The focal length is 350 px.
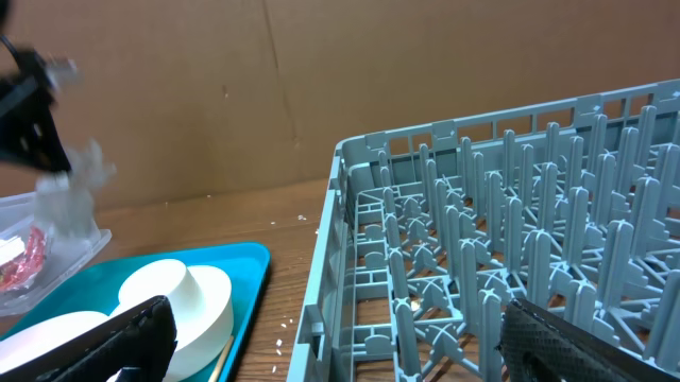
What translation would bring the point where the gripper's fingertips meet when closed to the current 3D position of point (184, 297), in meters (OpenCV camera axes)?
(-0.130, 0.058, 0.198)

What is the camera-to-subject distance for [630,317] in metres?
0.250

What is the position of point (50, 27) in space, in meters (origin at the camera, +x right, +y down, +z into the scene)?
(-0.482, -0.274, 0.575)

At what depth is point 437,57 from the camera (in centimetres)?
53.8

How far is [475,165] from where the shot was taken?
1.504 feet

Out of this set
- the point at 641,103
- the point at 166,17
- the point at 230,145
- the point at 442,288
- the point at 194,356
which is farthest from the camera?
the point at 230,145

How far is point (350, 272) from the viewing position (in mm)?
345

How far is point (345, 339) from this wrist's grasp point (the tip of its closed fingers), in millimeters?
203

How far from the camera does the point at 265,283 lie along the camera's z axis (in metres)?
0.410

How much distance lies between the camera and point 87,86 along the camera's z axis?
2.027ft

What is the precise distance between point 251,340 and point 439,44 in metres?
0.483

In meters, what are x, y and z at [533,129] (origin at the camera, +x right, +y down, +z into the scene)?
(0.268, -0.081, 0.465)

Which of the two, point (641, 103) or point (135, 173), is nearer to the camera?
point (641, 103)

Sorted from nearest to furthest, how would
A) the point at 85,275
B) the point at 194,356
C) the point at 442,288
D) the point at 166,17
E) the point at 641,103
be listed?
the point at 194,356 < the point at 442,288 < the point at 641,103 < the point at 85,275 < the point at 166,17

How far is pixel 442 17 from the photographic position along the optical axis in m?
0.511

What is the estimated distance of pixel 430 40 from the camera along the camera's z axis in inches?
20.75

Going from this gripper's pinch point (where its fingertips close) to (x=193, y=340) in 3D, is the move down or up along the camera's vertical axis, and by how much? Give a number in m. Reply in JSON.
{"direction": "down", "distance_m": 0.089}

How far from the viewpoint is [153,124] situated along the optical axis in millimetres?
642

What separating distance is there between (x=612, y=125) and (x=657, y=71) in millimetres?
174

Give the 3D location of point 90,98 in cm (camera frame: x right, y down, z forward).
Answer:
(-45.4, -16.9, 63.0)

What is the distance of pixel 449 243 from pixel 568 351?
0.260 meters

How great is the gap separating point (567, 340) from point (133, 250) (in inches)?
24.31

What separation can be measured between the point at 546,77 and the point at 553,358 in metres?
0.583

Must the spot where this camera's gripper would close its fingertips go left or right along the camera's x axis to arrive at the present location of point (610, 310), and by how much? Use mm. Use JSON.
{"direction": "right", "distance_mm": 202}

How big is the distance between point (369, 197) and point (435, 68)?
0.235 metres

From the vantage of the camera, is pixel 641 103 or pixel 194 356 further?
pixel 641 103

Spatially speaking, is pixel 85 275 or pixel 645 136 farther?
pixel 85 275
